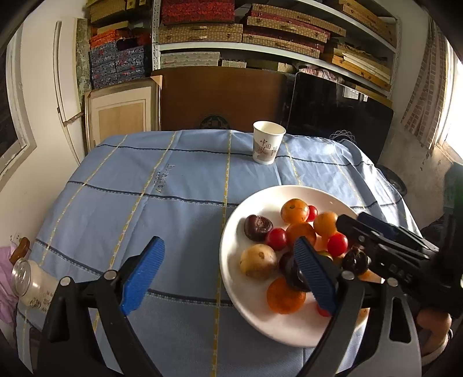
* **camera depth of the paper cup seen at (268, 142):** 36.2 cm
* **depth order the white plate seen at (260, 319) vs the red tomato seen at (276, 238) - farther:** The red tomato
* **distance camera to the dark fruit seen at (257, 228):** 24.0 cm
